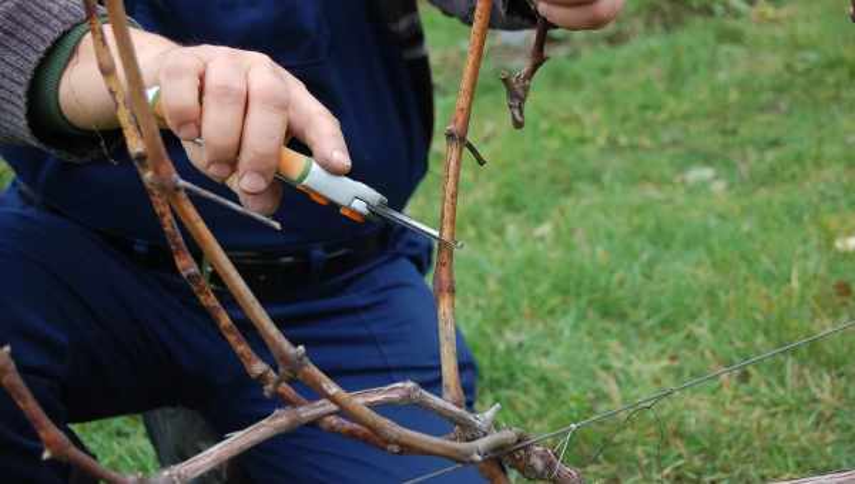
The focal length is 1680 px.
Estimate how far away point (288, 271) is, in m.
1.466
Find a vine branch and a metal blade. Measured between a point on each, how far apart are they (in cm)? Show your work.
Vine branch: at (525, 76), depth ≈ 113.2 cm
Metal blade: at (412, 224), depth ≈ 109.2 cm
Offset in the image plane ≈ 12.6 cm
Depth offset = 113.2 − 109.2 = 4.0 cm
Total distance = √(offset in the image plane² + depth offset²) = √(12.6² + 4.0²) = 13.2 cm
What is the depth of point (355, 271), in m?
1.528
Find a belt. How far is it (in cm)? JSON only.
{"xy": [257, 264], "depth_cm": 144.1}
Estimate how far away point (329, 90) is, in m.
1.427
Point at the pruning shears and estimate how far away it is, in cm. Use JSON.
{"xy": [331, 188], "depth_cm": 105.9}
